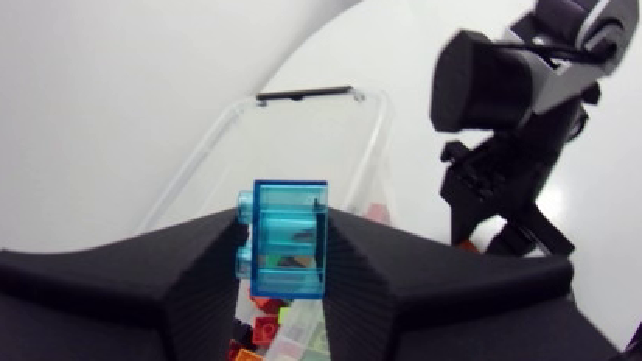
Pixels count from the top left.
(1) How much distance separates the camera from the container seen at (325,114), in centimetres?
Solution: Approx. 33.3 centimetres
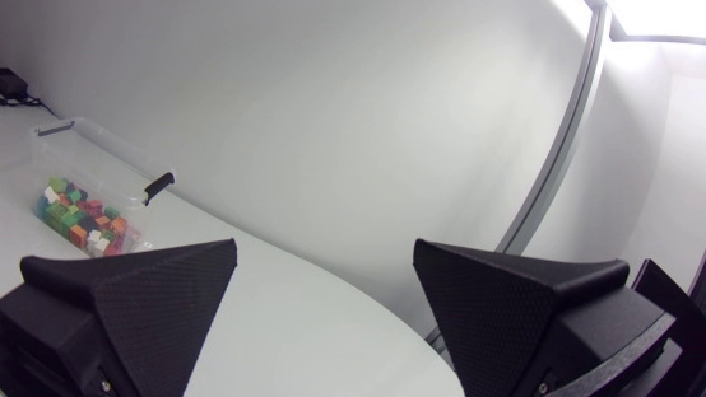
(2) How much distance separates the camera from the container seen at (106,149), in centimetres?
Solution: Approx. 42.1 centimetres
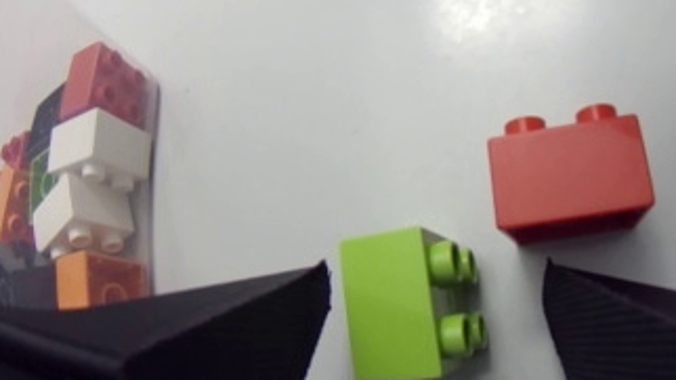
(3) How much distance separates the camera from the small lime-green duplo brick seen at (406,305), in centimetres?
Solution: Approx. 9.2 centimetres
